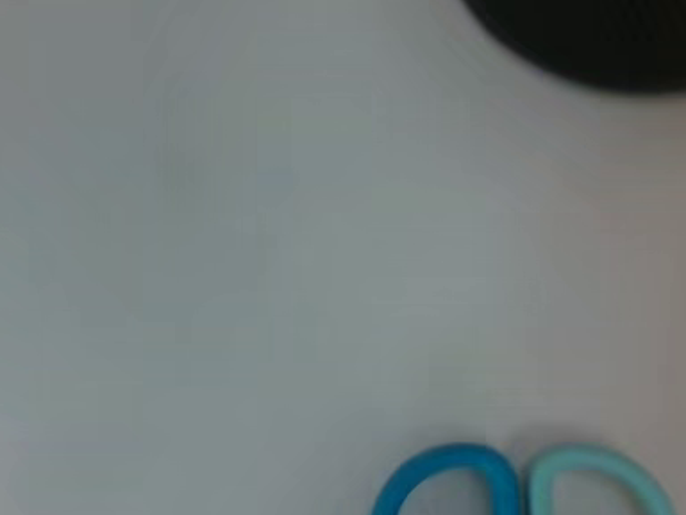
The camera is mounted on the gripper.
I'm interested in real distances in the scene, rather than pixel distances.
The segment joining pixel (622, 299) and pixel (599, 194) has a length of 2.0 cm.
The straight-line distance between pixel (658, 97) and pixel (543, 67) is 2.3 cm.
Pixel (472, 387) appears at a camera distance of 20.0 cm.
